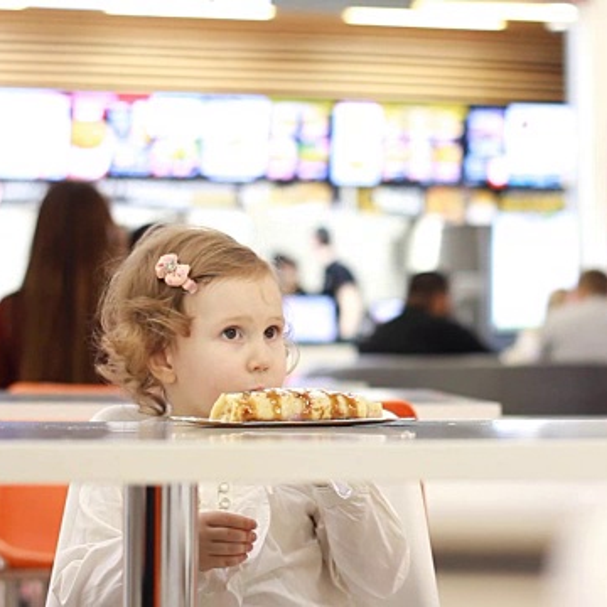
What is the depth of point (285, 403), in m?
1.39
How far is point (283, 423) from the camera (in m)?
1.36
